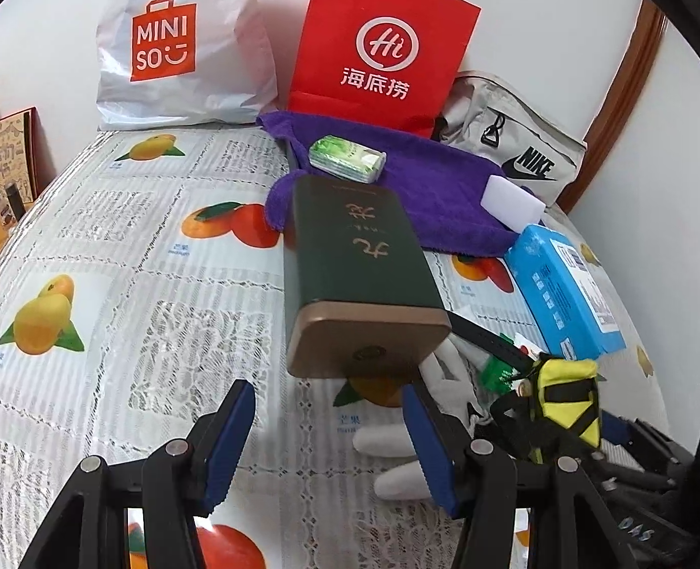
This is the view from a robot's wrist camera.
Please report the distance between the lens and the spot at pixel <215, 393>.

approx. 149 millimetres

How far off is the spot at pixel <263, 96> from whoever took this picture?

approx. 354 millimetres

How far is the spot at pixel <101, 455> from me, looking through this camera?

approx. 103 millimetres

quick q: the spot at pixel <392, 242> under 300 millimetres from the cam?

yes

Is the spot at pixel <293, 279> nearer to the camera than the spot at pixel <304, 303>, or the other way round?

the spot at pixel <304, 303>

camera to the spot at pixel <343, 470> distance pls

approx. 144 millimetres

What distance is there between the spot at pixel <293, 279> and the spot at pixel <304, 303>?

approx. 28 millimetres

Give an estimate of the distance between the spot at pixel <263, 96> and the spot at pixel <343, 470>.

approx. 427 millimetres

